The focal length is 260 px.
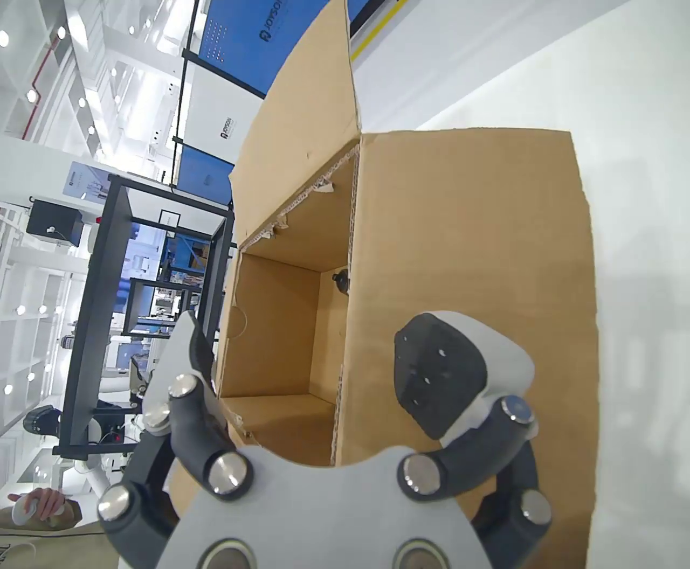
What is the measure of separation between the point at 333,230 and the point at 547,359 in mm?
242

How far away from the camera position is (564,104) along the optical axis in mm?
210

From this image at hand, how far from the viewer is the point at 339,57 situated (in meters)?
0.178

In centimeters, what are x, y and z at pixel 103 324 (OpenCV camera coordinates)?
(-79.0, 13.1, 86.6)

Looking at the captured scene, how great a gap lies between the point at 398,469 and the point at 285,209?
0.838 feet

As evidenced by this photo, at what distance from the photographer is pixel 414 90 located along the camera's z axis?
1.319 metres

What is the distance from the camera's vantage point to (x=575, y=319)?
0.106 meters

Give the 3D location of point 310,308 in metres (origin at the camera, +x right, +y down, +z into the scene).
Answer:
(-0.047, 0.044, 0.471)

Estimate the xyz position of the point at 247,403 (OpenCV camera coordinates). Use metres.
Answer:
(-0.126, 0.168, 0.372)

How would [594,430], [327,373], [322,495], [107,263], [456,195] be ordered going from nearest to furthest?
1. [322,495]
2. [594,430]
3. [456,195]
4. [327,373]
5. [107,263]

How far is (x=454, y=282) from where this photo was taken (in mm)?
124

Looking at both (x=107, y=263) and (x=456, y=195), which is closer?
(x=456, y=195)

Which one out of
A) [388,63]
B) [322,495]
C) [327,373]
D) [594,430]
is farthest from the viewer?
[388,63]

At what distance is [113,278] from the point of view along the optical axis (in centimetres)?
89.8

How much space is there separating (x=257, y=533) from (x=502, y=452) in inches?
2.33

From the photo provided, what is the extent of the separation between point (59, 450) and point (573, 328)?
1.034 m

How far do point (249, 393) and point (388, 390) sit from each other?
333mm

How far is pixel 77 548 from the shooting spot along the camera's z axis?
546 millimetres

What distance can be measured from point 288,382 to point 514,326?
39.3 centimetres

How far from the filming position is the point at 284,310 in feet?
1.462

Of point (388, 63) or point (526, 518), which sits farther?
point (388, 63)

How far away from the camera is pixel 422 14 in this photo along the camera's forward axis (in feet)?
4.555

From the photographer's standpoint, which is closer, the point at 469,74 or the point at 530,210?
the point at 530,210
